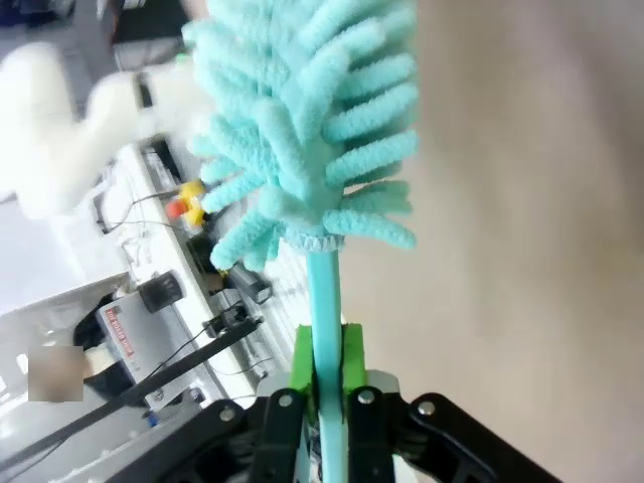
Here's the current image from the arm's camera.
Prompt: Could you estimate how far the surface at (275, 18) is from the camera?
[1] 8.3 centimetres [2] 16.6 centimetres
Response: 1

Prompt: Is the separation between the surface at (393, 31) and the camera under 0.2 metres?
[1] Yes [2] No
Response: 1

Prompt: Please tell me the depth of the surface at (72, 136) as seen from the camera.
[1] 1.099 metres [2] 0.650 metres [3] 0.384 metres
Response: 3

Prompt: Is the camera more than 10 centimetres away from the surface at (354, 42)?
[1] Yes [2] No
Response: 2

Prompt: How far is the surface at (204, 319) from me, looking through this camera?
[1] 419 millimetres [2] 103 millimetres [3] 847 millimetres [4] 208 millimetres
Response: 3

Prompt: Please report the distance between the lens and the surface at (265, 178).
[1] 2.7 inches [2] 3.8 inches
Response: 2

